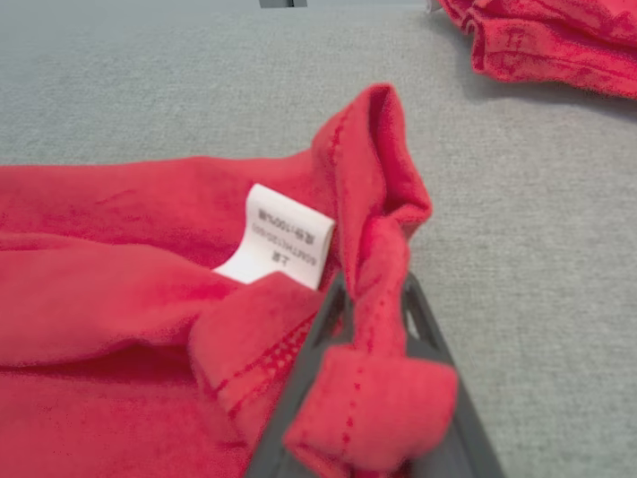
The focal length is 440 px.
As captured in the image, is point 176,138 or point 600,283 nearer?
point 600,283

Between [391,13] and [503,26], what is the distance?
0.14 metres

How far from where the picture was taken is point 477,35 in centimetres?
19.3

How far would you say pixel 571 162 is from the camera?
17.0 centimetres

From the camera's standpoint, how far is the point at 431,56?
0.24 m

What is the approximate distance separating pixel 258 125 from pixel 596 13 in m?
0.15

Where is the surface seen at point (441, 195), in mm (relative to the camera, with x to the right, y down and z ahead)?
(47, -17, 164)

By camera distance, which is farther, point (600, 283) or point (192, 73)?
point (192, 73)

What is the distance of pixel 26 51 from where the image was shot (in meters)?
0.31

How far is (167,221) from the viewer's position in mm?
141

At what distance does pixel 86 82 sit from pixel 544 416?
27.4 centimetres

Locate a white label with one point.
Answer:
[279,236]

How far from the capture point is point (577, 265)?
5.39 inches

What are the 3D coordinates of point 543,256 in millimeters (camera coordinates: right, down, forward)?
(77, 6, 141)

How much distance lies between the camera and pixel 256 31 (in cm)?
29.4

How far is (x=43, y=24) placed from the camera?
1.158ft

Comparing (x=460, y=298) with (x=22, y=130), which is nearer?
(x=460, y=298)

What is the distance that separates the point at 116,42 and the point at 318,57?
0.455 feet
